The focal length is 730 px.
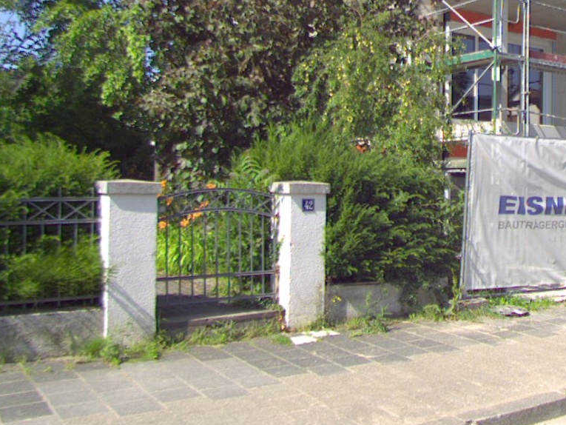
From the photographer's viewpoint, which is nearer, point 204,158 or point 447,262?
point 447,262

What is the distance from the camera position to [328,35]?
1014 centimetres

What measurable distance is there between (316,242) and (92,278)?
6.92ft

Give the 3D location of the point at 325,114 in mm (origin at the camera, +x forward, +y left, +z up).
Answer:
(9247, -544, 1182)

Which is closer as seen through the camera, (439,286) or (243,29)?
(439,286)

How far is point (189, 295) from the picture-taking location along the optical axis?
26.5ft

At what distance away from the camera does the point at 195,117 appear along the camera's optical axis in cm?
1054

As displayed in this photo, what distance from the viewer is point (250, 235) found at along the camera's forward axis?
7784 mm

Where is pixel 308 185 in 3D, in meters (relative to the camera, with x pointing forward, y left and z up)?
(7.44, -0.27, 0.26)

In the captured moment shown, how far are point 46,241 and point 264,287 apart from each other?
2.12 m

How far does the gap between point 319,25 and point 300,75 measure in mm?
1037

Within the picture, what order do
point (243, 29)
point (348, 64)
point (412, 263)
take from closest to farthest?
point (412, 263) → point (348, 64) → point (243, 29)

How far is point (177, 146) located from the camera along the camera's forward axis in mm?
10964

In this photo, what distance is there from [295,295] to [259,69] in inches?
153

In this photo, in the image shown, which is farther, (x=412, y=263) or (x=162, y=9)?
(x=162, y=9)

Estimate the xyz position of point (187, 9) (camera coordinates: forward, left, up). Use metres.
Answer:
(11.06, 1.35, 2.84)

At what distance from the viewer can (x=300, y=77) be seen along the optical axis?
33.9 feet

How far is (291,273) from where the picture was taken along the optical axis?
291 inches

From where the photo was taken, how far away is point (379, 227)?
797 cm

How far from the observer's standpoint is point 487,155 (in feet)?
26.4

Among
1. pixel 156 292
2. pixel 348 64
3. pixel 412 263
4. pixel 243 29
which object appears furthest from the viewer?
pixel 243 29

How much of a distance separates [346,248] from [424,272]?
1101 millimetres

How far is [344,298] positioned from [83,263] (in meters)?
2.58
